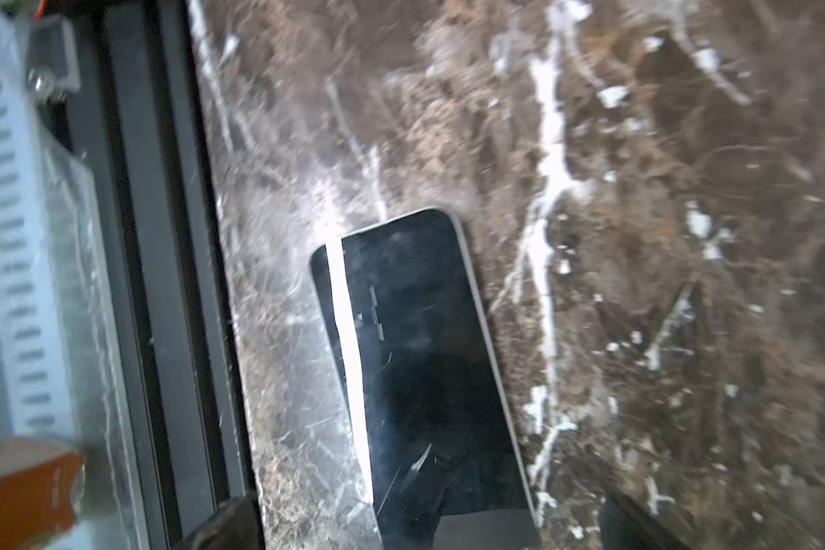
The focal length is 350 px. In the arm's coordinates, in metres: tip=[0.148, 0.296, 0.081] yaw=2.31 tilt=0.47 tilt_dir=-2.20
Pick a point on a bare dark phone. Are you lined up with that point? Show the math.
Bare dark phone: pixel (425, 382)
Where the gripper would land: (439, 428)
Offset right in the picture ≈ -0.006 m
Offset up in the picture ≈ 0.020 m
Picture right, in the arm's axes = (cos(yaw), sin(yaw)) = (cos(2.31), sin(2.31)) = (-0.674, 0.739)
Picture up, in the arm's axes = (-sin(yaw), cos(yaw)) = (-0.739, -0.674)
Move = offset right * picture right + offset up * picture up = -0.006 * (-0.674, 0.739) + 0.020 * (-0.739, -0.674) = (-0.011, -0.018) m
Target = tip + move = (0.148, 0.296) + (-0.011, -0.018) = (0.137, 0.278) m
Length of the move = sqrt((-0.011)^2 + (-0.018)^2) = 0.021 m
Lined up (within 0.02 m)? 0.021 >= 0.02, so no
